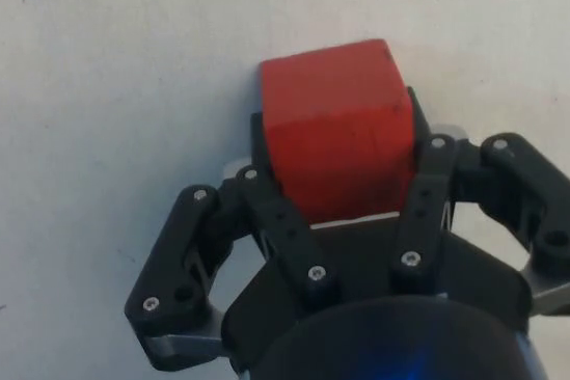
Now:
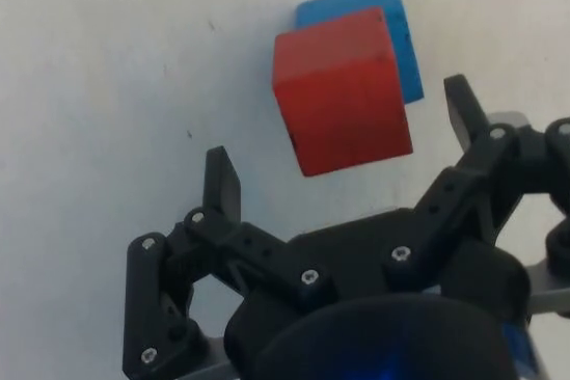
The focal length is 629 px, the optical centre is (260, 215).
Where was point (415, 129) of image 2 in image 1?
out of view
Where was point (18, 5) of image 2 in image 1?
out of view
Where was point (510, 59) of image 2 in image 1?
out of view
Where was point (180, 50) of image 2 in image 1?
out of view
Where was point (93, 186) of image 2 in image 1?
out of view
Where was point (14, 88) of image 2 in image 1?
out of view
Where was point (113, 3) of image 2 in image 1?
out of view
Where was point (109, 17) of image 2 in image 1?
out of view
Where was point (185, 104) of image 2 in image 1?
out of view
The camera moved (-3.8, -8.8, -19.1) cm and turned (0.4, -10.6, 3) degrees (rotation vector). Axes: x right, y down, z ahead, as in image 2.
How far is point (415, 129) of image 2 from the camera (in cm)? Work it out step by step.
Same point in image 1: out of view, so can't triangulate
Depth ~ 37.3 cm
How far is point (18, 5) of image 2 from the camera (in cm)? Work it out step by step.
Same point in image 1: out of view, so can't triangulate
Depth ~ 34.2 cm
